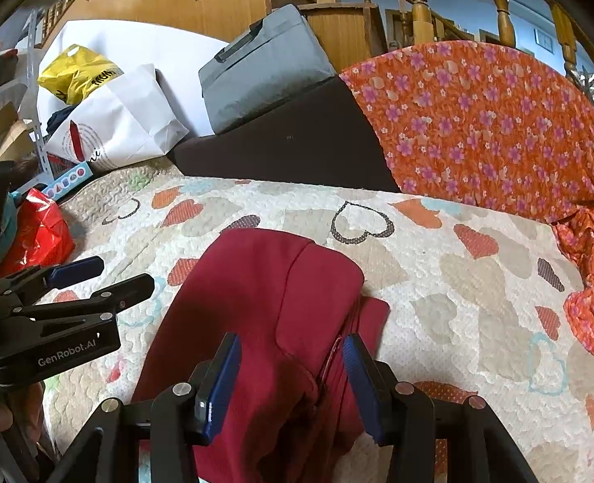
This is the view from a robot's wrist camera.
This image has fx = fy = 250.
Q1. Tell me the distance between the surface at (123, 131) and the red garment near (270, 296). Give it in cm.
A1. 70.5 centimeters

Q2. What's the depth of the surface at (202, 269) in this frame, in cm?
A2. 25.6 centimeters

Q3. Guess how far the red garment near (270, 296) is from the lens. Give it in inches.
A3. 9.0 inches

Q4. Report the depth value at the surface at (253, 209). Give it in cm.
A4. 47.4 centimeters

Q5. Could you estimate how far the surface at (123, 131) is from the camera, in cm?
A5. 57.1 centimeters

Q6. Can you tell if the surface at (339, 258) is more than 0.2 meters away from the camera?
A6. yes

